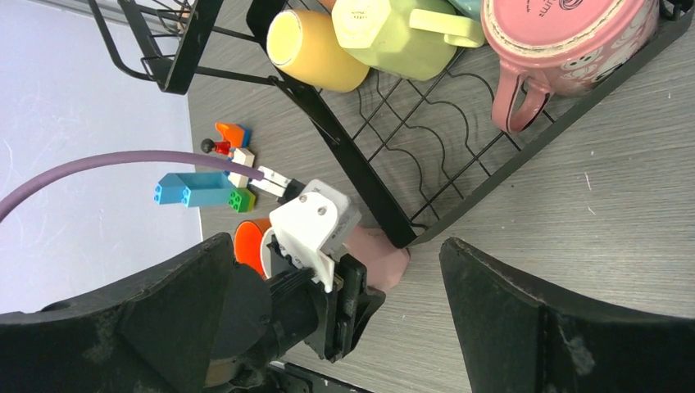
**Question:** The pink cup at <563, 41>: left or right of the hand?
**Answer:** Right

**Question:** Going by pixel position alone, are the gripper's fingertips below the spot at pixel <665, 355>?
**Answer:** No

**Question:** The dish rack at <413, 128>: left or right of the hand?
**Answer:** Right

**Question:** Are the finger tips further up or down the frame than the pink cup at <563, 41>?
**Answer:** Down

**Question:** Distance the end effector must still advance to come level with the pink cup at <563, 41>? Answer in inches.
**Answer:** 4.3 in

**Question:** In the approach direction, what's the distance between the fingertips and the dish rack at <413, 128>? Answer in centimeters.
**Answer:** 23.9 cm

